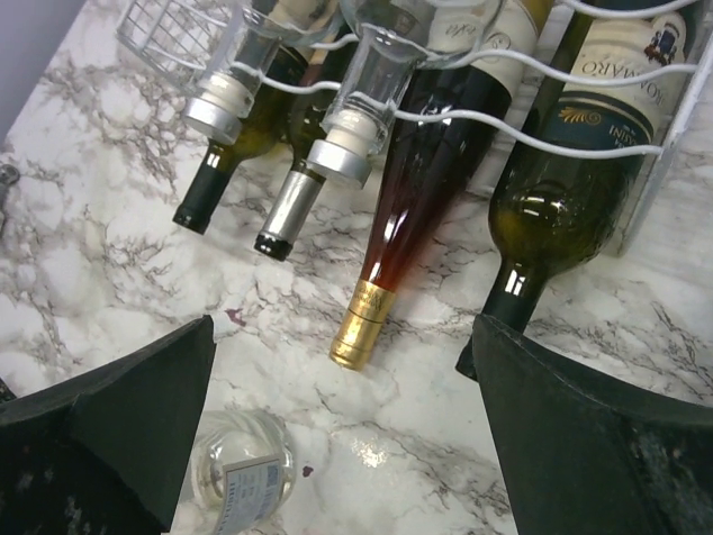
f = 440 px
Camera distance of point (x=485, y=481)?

28.9 centimeters

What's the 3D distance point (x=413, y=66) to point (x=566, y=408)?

19.9 centimeters

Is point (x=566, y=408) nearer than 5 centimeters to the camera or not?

no

